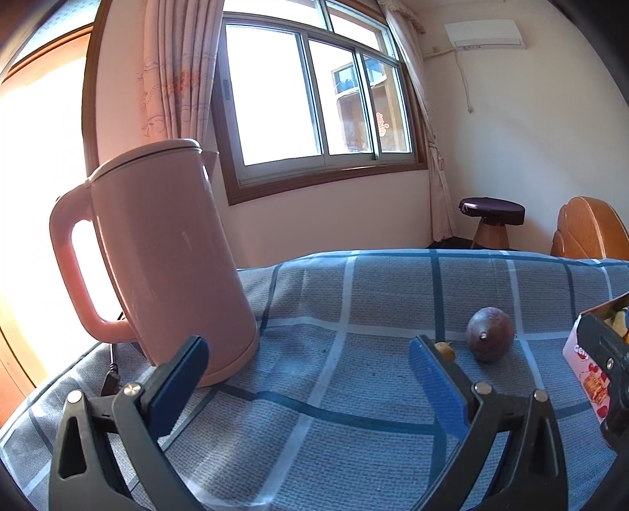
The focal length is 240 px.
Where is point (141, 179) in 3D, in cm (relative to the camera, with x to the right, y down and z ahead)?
(-13.0, -7.0, 14.6)

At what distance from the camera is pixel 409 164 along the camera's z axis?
171.0 centimetres

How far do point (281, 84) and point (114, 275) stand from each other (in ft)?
4.29

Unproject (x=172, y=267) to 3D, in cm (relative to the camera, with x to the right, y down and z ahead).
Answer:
(-11.3, -0.2, 17.9)

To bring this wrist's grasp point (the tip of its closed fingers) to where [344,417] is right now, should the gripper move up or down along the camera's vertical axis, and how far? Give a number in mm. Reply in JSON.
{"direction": "down", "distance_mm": 80}

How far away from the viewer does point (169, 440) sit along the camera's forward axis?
140mm

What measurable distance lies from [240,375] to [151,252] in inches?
5.74

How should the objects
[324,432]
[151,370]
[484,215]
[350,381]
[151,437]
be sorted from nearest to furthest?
[151,437], [324,432], [350,381], [151,370], [484,215]

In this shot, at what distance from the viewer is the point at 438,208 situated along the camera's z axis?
196.7 centimetres

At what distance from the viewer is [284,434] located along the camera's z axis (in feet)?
0.48

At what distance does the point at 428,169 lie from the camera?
74.54 inches

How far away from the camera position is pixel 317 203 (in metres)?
1.22

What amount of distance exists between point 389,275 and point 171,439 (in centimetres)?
28.0

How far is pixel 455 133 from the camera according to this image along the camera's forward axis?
1751 millimetres

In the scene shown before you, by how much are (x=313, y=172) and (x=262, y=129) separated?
34.8 cm

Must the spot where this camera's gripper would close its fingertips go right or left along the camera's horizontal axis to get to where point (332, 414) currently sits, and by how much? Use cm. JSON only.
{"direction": "right", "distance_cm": 2.0}

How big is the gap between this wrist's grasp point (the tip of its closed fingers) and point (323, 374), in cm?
9.4

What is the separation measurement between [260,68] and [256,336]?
4.274 feet

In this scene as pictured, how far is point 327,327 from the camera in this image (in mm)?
256

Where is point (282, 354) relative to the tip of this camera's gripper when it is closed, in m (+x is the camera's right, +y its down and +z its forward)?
(-0.026, 0.056, 0.112)

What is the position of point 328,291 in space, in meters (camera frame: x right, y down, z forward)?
(0.025, 0.027, 0.281)

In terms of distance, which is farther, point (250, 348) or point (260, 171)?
point (260, 171)

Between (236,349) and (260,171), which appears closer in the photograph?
(236,349)

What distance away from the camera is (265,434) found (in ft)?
0.47

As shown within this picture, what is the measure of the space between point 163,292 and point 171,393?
0.432 feet

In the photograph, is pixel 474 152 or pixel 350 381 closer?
pixel 350 381

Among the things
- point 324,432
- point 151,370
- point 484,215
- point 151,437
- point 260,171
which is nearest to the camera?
point 151,437
